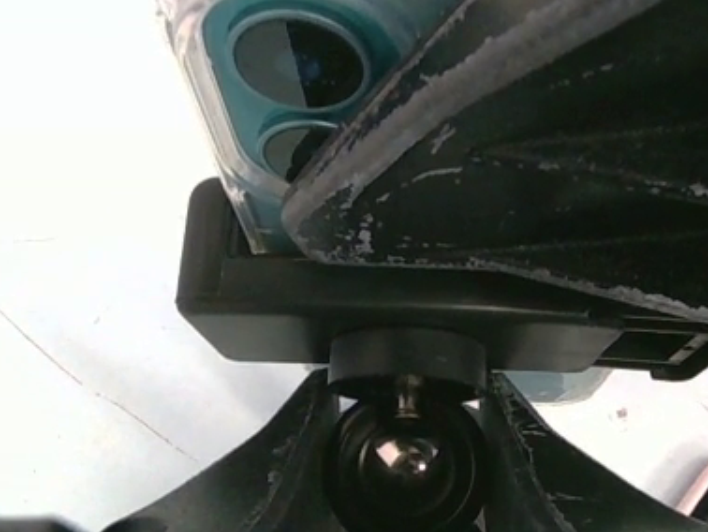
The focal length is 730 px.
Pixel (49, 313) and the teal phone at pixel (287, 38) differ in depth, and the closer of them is the teal phone at pixel (287, 38).
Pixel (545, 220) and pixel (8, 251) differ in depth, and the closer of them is pixel (545, 220).
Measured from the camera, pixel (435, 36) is 74 millimetres away.
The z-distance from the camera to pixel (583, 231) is 88 millimetres.
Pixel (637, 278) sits 89 millimetres from the camera.
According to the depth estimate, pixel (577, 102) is 70 millimetres from the camera.
